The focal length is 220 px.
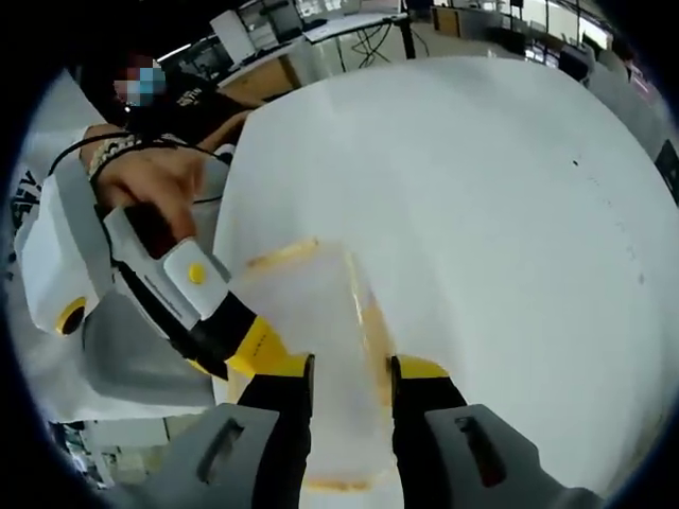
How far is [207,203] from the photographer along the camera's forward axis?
13.44 inches

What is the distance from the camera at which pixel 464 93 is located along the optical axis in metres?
0.300

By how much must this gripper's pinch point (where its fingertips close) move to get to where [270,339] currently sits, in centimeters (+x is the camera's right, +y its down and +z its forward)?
(-4.7, -1.9, -3.5)

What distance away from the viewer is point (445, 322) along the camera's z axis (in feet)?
0.581

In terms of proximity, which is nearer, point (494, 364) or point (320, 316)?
point (494, 364)

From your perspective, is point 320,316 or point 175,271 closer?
point 175,271

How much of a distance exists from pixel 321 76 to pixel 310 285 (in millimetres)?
2299

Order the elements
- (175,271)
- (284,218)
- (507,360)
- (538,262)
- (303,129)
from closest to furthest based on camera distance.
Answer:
(175,271)
(507,360)
(538,262)
(284,218)
(303,129)

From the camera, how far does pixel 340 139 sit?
1.026 ft

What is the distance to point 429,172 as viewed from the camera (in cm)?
24.4

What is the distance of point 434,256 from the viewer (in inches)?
8.01

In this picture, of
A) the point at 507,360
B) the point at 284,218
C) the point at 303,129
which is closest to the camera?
the point at 507,360

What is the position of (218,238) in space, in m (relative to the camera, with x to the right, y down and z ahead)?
(-0.201, -0.032, 0.304)

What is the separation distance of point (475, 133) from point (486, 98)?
14.6cm

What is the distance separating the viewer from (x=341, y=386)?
0.179m

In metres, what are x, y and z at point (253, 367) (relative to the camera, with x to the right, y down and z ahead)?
(-0.042, 0.048, 0.084)

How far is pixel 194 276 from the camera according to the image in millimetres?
71

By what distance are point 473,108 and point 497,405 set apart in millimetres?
420

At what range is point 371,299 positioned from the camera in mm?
204

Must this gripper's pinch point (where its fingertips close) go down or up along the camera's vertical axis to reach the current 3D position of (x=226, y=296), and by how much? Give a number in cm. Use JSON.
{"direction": "up", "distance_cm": 4.0}

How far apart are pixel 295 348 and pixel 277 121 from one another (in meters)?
0.454

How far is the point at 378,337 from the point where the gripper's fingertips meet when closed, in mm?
64

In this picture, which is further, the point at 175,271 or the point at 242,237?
the point at 242,237

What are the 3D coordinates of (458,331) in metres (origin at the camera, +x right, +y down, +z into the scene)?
(0.095, 0.063, 0.170)

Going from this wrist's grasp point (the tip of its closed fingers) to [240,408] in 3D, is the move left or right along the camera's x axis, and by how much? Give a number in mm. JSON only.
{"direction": "left", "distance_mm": 47}

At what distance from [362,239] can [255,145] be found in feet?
1.095

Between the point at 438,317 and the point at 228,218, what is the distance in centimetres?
31.9
